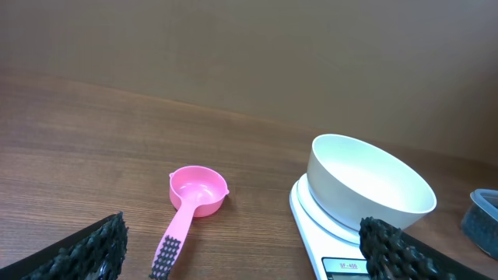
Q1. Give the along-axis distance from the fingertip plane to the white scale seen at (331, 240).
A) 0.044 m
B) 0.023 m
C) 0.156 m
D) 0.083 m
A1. C) 0.156 m

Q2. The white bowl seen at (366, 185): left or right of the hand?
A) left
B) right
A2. B) right

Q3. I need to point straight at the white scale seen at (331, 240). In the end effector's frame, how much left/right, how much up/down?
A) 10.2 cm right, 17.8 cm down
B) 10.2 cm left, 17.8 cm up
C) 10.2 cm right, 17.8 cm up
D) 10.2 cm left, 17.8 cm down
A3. A) 10.2 cm right, 17.8 cm down

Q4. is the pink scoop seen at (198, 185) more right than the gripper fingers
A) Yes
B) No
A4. B) No

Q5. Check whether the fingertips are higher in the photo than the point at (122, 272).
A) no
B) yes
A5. B) yes

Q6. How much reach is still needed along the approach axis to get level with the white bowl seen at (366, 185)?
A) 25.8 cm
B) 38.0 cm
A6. A) 25.8 cm

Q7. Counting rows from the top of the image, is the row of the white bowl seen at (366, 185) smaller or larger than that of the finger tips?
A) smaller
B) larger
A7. A) smaller

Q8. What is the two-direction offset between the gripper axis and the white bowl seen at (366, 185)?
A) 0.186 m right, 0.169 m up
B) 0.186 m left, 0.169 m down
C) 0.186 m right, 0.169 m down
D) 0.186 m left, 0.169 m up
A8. C) 0.186 m right, 0.169 m down

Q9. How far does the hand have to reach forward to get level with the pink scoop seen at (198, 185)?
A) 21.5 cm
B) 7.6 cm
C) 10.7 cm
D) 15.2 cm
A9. A) 21.5 cm

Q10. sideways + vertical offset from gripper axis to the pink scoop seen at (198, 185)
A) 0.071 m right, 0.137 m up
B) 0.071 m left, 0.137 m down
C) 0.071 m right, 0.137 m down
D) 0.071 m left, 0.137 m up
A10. B) 0.071 m left, 0.137 m down

